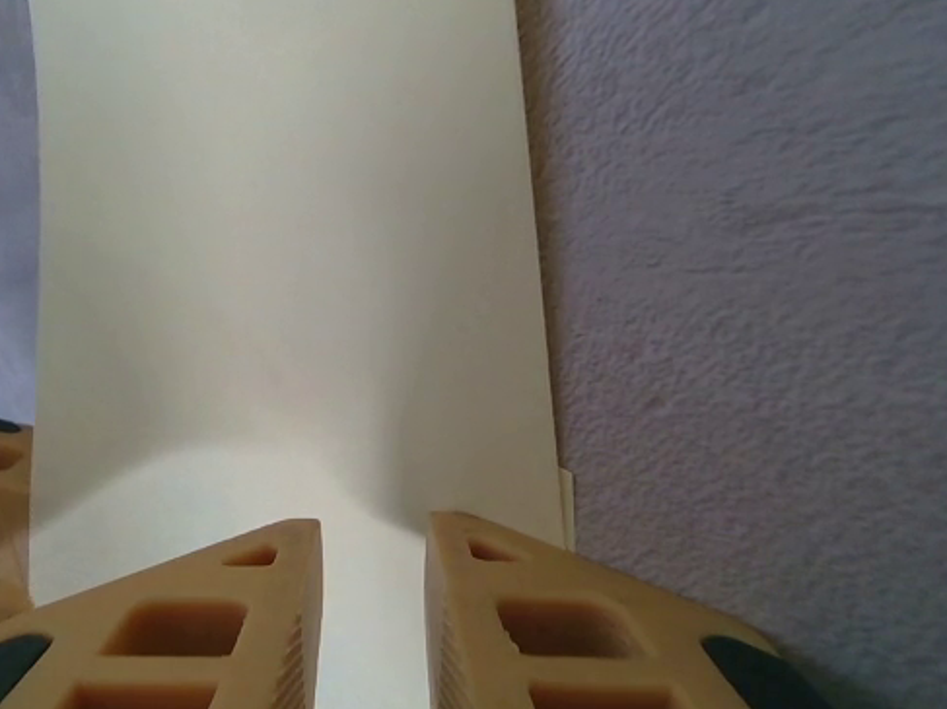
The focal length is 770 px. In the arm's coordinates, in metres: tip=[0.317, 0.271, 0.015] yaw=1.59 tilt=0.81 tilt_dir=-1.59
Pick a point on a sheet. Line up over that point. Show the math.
Sheet: at (279, 162)
Going straight down, the gripper lands at: (406, 529)
Gap right in the image ~ -0.021 m
Gap up in the image ~ 0.043 m
Image right, in the arm's axes = (cos(yaw), sin(yaw)) = (cos(1.59), sin(1.59)) = (-0.019, 1.000)
Image up, in the arm's axes = (-sin(yaw), cos(yaw)) = (-1.000, -0.019)
Move = gap right * image right + gap up * image up = -0.021 * (-0.019, 1.000) + 0.043 * (-1.000, -0.019) = (-0.043, -0.022) m
Goal = tip + move = (0.317, 0.271) + (-0.043, -0.022) = (0.274, 0.249) m
Distance to move = sqrt((-0.043)**2 + (-0.022)**2) = 0.048 m
Lined up before the move (within 0.02 m)? 0.048 >= 0.02, so no
